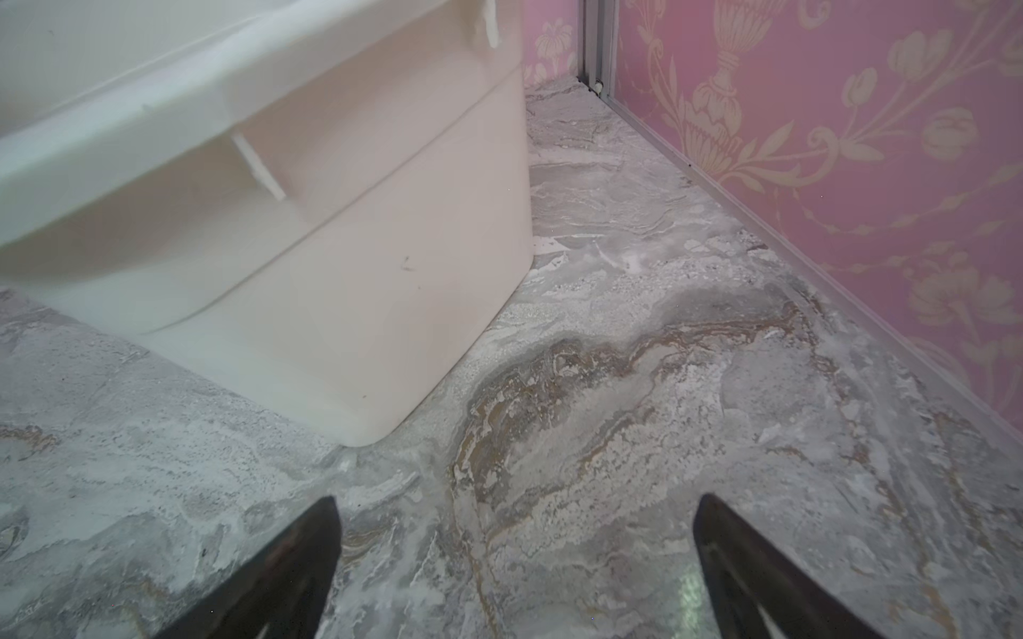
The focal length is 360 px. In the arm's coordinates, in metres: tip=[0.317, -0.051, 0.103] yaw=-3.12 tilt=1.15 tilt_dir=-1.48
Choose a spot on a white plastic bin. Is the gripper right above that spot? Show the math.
White plastic bin: pixel (268, 205)
Spot straight below the gripper: (545, 560)
Error right in the picture ≈ -0.060 m
Error up in the picture ≈ 0.067 m
Picture right, in the arm's axes = (cos(yaw), sin(yaw)) = (cos(-3.12), sin(-3.12)) = (-1.000, -0.022)
Picture up, in the arm's axes = (-sin(yaw), cos(yaw)) = (0.022, -1.000)
Move = error right × picture right + error up × picture up = -0.060 × (-1.000, -0.022) + 0.067 × (0.022, -1.000) = (0.061, -0.066) m
Goal = tip + move = (0.317, -0.051) + (0.061, -0.066) = (0.378, -0.117) m
Length of the move = √(0.061² + (-0.066)²) = 0.090 m
Lined up (within 0.02 m)? 0.090 ≥ 0.02, so no
